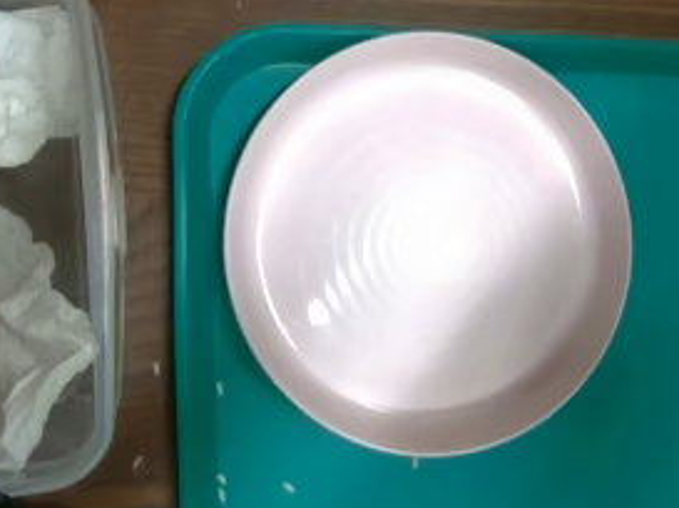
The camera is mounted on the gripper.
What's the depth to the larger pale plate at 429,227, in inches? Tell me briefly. The depth of the larger pale plate at 429,227 is 14.8in.
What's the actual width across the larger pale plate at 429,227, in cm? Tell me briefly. The larger pale plate at 429,227 is roughly 18.7cm across.
